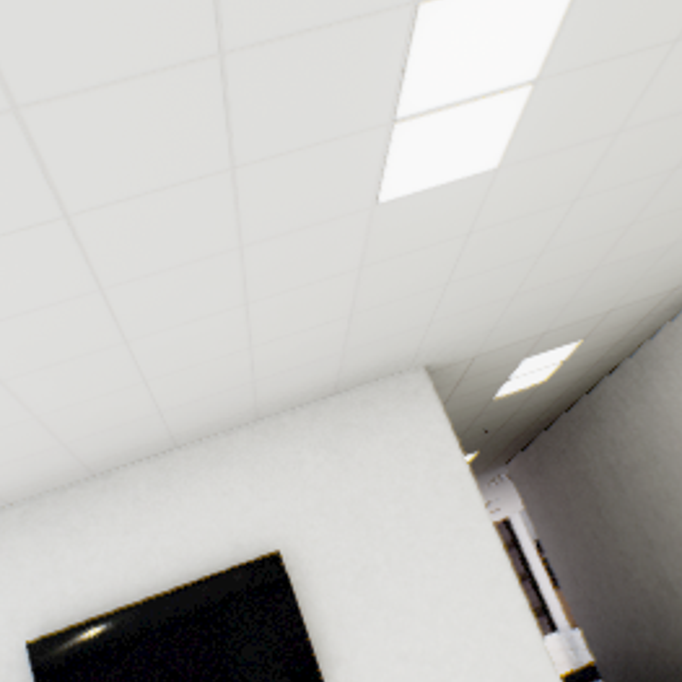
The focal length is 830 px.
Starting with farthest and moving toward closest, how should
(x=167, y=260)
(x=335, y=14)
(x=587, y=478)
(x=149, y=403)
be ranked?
(x=587, y=478)
(x=149, y=403)
(x=167, y=260)
(x=335, y=14)

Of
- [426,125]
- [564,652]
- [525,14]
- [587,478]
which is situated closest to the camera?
[525,14]

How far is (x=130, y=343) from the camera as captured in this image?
10.8ft

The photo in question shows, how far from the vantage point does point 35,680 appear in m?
4.34

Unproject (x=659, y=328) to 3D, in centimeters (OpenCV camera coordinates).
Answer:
(255, -11, 681)

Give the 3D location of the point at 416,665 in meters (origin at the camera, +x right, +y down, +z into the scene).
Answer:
(0.40, 1.77, 4.58)

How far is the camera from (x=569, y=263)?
441cm

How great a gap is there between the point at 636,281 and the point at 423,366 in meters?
1.42

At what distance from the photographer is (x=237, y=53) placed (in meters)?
1.98

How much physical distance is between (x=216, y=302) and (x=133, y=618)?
7.14 feet

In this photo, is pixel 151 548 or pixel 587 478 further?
pixel 587 478

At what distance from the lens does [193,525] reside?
476 cm

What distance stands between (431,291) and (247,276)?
1205 millimetres

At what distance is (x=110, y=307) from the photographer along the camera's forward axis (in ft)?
9.67

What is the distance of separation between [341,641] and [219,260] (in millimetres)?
2596

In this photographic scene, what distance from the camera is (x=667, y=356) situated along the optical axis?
6876mm

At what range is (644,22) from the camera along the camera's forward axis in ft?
8.33

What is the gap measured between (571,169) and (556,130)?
39 cm

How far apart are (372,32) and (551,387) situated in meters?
5.78

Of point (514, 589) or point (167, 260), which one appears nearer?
point (167, 260)

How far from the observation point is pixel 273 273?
3.19 metres

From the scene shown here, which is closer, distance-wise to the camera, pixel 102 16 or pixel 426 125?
pixel 102 16

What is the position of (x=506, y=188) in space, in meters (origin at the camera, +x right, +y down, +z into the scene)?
(0.64, -0.60, 3.27)
